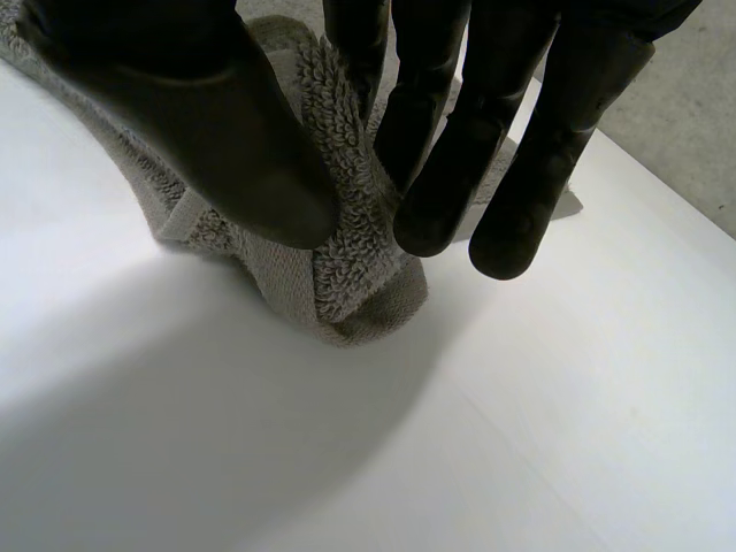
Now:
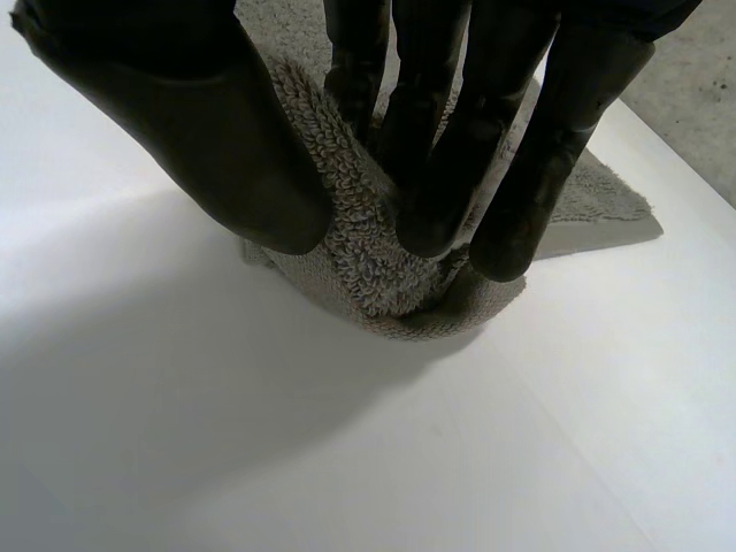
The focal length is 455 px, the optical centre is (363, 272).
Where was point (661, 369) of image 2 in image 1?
[578, 336]
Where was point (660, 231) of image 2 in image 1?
[580, 207]
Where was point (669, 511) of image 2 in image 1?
[581, 466]
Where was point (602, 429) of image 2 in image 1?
[513, 397]
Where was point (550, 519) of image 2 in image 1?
[456, 486]
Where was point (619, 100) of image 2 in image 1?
hidden
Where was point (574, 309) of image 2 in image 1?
[487, 288]
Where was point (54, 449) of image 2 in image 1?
out of view
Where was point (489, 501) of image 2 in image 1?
[392, 477]
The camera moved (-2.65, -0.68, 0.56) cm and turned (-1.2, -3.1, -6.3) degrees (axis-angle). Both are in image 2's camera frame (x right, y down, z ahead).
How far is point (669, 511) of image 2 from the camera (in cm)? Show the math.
Same point in image 1: (581, 466)
Lens distortion: small
Corrected for the turn = (581, 466) rotated by (1.2, 3.1, 6.3) degrees = (587, 484)
Shift in x = 587 − 669 = -82 px
Pixels from centre = 587 − 363 = 224 px
Depth = (focal length × move right − pixels from centre × move ahead) ÷ shift = (455 × (-2.65) − 224 × 0.56) ÷ (-82) = (-1205.75 − 125.44) ÷ (-82) = -1331.19 ÷ (-82) = 16.2 cm
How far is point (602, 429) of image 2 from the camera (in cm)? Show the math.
Same point in image 1: (513, 397)
Lens distortion: small
Corrected for the turn = (513, 397) rotated by (1.2, 3.1, 6.3) degrees = (525, 406)
Shift in x = 525 − 602 = -77 px
Pixels from centre = 525 − 363 = 162 px
Depth = (focal length × move right − pixels from centre × move ahead) ÷ shift = (455 × (-2.65) − 162 × 0.56) ÷ (-77) = (-1205.75 − 90.72) ÷ (-77) = -1296.47 ÷ (-77) = 16.8 cm
